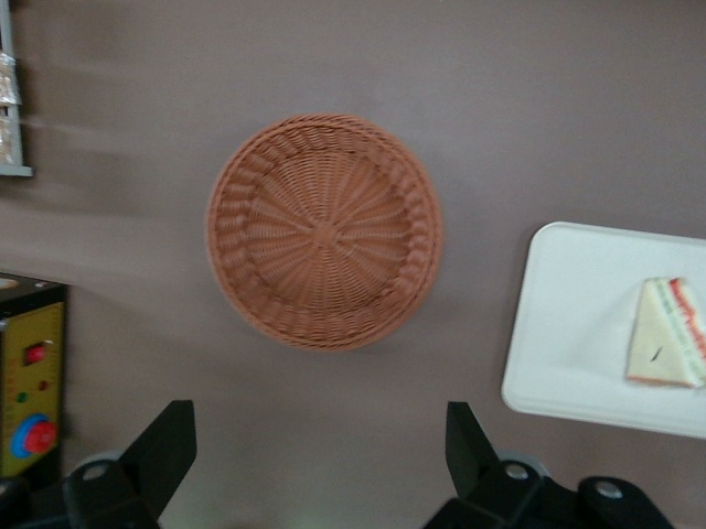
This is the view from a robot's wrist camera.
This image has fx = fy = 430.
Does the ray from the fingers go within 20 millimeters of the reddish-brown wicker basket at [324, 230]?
no

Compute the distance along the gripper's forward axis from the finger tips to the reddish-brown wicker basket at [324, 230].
approximately 418 millimeters

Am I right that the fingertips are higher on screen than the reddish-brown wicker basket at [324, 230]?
no

